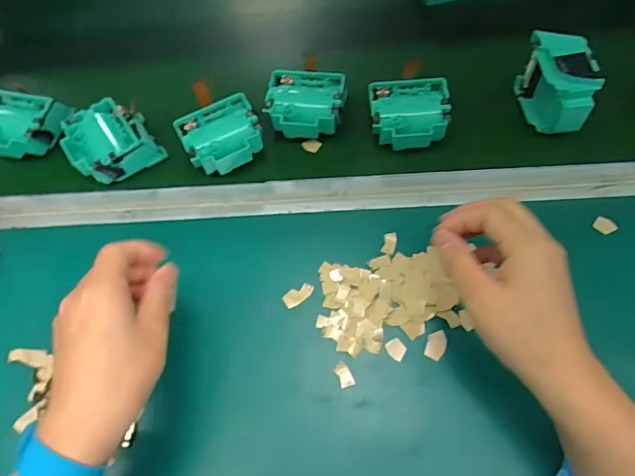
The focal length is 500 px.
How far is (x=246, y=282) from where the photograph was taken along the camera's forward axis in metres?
0.455

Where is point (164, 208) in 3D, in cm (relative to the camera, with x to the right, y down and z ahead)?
(-14.7, -2.8, 48.8)

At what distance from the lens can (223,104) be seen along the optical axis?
0.497 metres

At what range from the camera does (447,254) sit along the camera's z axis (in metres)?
0.349

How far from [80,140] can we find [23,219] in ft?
0.308

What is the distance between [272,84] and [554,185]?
287 millimetres

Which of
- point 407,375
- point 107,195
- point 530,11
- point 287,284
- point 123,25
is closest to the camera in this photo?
point 407,375

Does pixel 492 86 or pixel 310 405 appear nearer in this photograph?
pixel 310 405

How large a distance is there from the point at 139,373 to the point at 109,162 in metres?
0.240

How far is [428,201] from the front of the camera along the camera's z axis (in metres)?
0.462

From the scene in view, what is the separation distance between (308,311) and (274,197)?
0.389ft

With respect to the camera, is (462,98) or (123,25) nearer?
(462,98)

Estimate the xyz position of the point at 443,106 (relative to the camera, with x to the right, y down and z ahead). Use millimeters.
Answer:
(118, -123, 471)

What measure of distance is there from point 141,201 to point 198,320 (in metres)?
0.133

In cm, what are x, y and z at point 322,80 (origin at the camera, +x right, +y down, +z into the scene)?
(0.5, -15.6, 49.7)

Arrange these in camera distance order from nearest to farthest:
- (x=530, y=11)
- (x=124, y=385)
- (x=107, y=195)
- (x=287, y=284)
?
(x=124, y=385), (x=287, y=284), (x=107, y=195), (x=530, y=11)

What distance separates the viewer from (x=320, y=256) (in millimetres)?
452

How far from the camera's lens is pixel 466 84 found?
0.534m

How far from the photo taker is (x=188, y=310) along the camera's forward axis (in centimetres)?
45.9

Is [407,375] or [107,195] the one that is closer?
[407,375]

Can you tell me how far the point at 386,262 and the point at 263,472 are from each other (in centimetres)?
20.4

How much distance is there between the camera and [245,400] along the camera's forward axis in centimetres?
43.3

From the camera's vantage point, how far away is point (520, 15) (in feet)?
1.908
